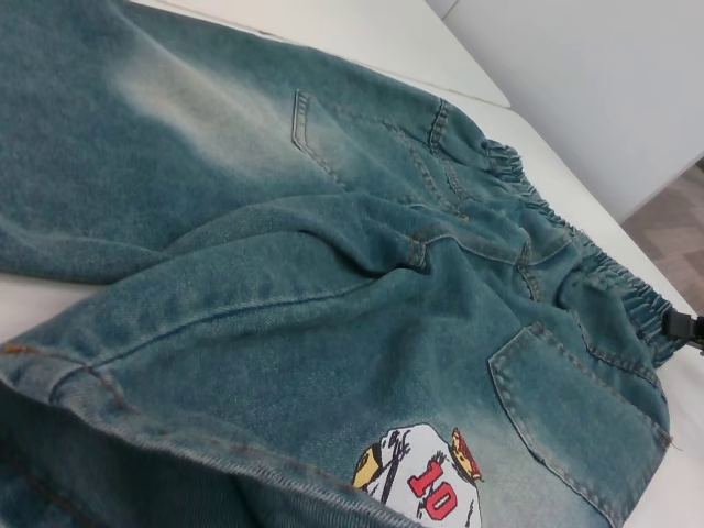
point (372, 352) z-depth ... 316 mm
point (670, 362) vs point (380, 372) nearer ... Point (380, 372)
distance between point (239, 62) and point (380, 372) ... 245 mm
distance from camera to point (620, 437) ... 414 mm
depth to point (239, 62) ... 447 mm
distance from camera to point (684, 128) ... 821 mm
